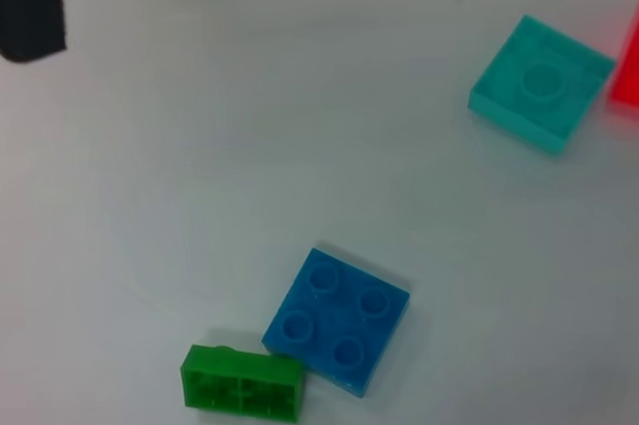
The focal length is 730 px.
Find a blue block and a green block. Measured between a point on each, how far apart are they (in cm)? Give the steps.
Blue block: pixel (339, 321), depth ≈ 19.6 cm
Green block: pixel (243, 384), depth ≈ 19.2 cm
Difference in the image plane ≈ 3.0 cm
Depth difference = 19.6 - 19.2 = 0.4 cm
Distance = √(difference in the image plane² + depth difference²) = √(3.0² + 0.4²) = 3.0 cm
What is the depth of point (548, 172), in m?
0.217
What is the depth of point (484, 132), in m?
0.222
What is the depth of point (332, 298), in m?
0.198
